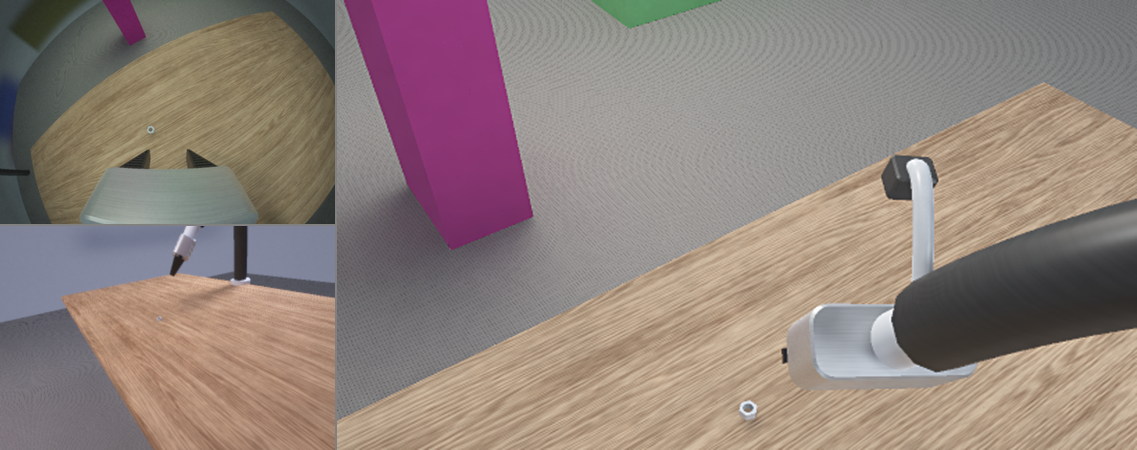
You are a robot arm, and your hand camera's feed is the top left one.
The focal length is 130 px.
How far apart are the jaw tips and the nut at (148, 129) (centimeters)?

15.3 cm.

